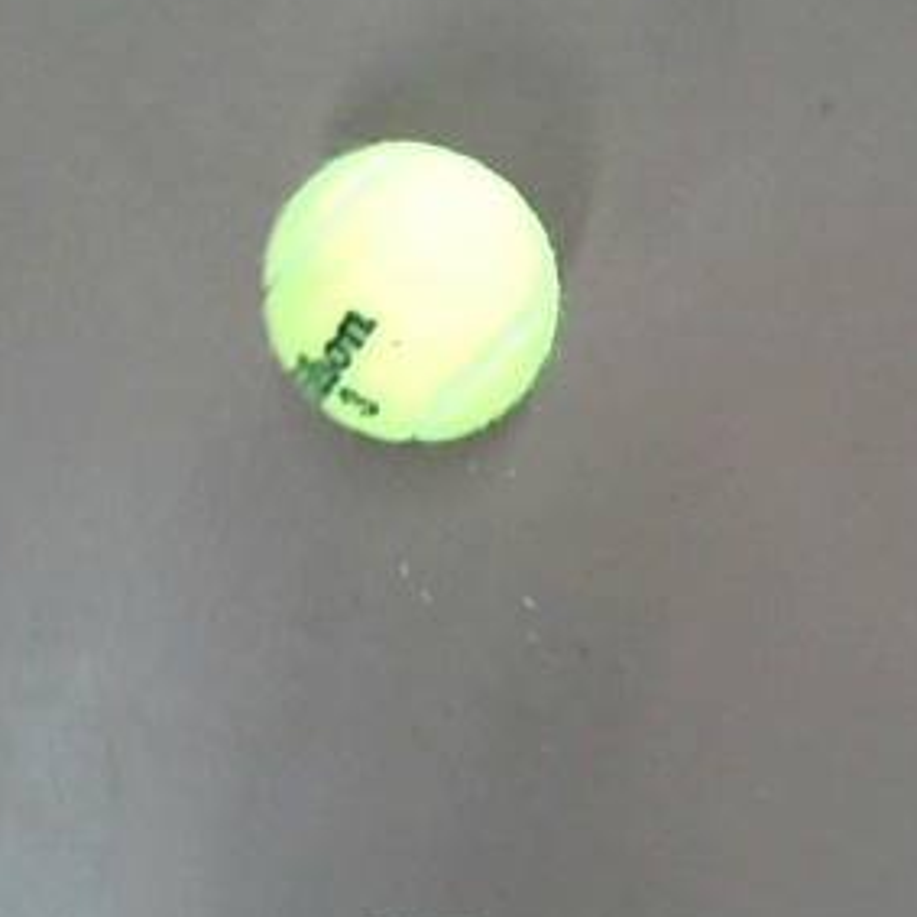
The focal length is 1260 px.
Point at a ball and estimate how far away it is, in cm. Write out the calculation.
Pixel: (409, 293)
Edge pixels: (411, 140), (411, 442)
Apparent size = 442 − 140 = 302 px
Physical size ≈ 6.6 cm
Depth = focal length × physical size ÷ apparent size = 1260 × 6.6 ÷ 302 = 27.5 cm
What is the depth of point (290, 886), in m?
0.376
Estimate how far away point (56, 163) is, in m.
0.304
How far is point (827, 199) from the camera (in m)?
0.326
